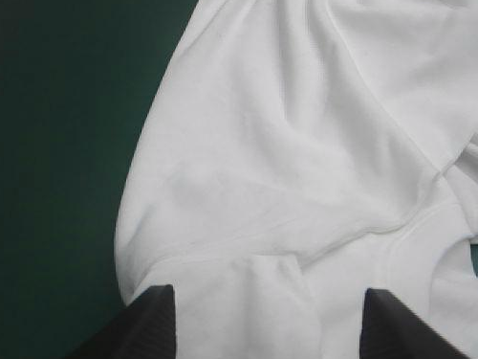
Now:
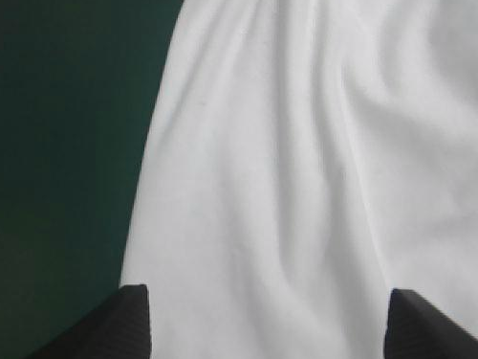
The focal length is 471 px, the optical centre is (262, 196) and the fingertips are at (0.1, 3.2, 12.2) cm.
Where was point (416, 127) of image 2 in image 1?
[390, 18]
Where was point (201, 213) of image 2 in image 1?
[215, 95]
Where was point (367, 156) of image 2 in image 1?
[354, 42]
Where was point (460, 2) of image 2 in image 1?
out of view
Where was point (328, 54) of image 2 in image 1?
out of view
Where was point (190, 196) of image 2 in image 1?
[207, 86]
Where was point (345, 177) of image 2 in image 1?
[338, 50]
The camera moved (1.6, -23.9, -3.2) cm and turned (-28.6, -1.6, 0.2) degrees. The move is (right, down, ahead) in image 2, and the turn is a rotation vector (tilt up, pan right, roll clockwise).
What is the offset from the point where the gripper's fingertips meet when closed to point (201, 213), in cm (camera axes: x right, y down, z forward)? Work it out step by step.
In image 1: (215, 95)
Lens distortion: small
Without the rotation = (215, 95) rotated by (28.6, 1.6, -0.2) degrees = (216, -208)
Parallax in y = -208 - 213 = -421 px
Pixels from centre = -208 - 196 = -404 px
Depth = (focal length * move down - pixels from centre * move ahead) / parallax = (471 * (-23.9) - (-404) * (-3.2)) / (-421) = (-11256.9 - 1292.8) / (-421) = -12549.7 / (-421) = 29.8 cm
Right of the camera = (x - centre x) * depth / focal length = (201 - 262) * 29.8 / 471 = -3.9 cm
Down from the camera = (y - centre y) * depth / focal length = (213 - 196) * 29.8 / 471 = 1.1 cm
From the fingertips = (right, down, depth) - fingertips = (-3.9, 1.1, 29.8) - (0.1, 3.2, 12.2) = (-4.0, -2.1, 17.6) cm
Would closing now pinch that exact spot? no
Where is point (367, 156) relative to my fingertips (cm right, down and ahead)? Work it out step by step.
In image 1: (354, 42)
Lens distortion: small
Without the rotation = (354, 42) rotated by (28.6, 1.6, -0.2) degrees = (405, -307)
Parallax in y = -307 - 156 = -463 px
Pixels from centre = -307 - 196 = -503 px
Depth = (focal length * move down - pixels from centre * move ahead) / parallax = (471 * (-23.9) - (-503) * (-3.2)) / (-463) = (-11256.9 - 1609.6) / (-463) = -12866.5 / (-463) = 27.8 cm
Right of the camera = (x - centre x) * depth / focal length = (367 - 262) * 27.8 / 471 = 6.2 cm
Down from the camera = (y - centre y) * depth / focal length = (156 - 196) * 27.8 / 471 = -2.4 cm
From the fingertips = (right, down, depth) - fingertips = (6.2, -2.4, 27.8) - (0.1, 3.2, 12.2) = (6.1, -5.6, 15.6) cm
Would closing now pinch that exact spot? no
